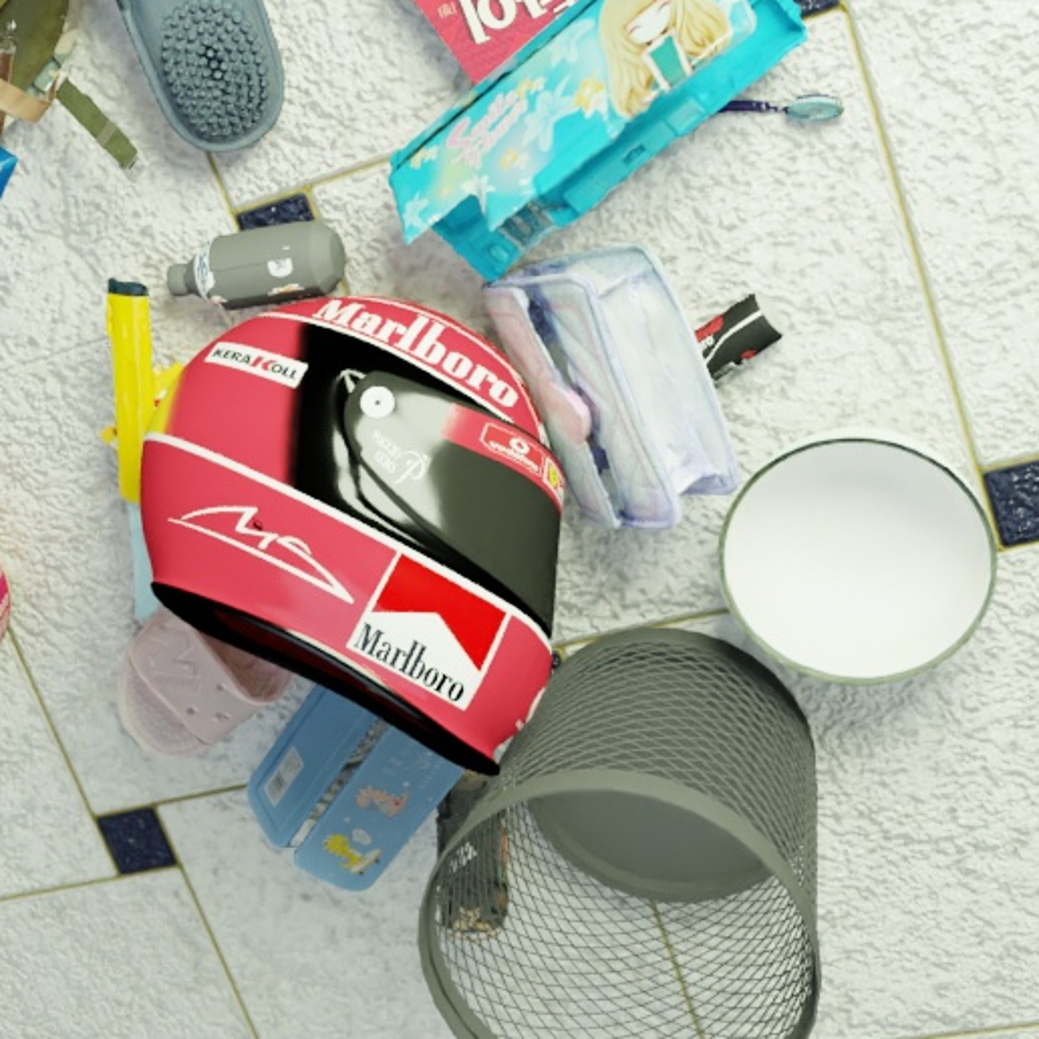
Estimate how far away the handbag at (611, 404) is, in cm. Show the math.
Opposite edges: (547, 261), (674, 525)
True size across the line of sight: about 16.9 cm
Size in the image = sqrt((674 - 547)^2 + (525 - 261)^2) = 293 px
Focal length: about 1850 px
Distance = focal length * true size / size in the image = 1850 * 16.9 / 293 = 106.7 cm
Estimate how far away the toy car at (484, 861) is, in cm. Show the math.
Opposite edges: (472, 773), (474, 936)
True size across the line of sight: about 11.0 cm
Size in the image = sqrt((474 - 472)^2 + (936 - 773)^2) = 163 px
Distance = focal length * true size / size in the image = 1850 * 11.0 / 163 = 124.8 cm
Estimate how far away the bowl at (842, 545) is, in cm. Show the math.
Opposite edges: (719, 559), (996, 559)
True size across the line of sight: about 16.0 cm
Size in the image = 996 - 719 = 277 px
Distance = focal length * true size / size in the image = 1850 * 16.0 / 277 = 106.9 cm
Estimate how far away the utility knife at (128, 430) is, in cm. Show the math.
Opposite edges: (141, 283), (135, 619)
True size across the line of sight: about 21.2 cm
Size in the image = sqrt((141 - 135)^2 + (619 - 283)^2) = 336 px
Distance = focal length * true size / size in the image = 1850 * 21.2 / 336 = 116.7 cm
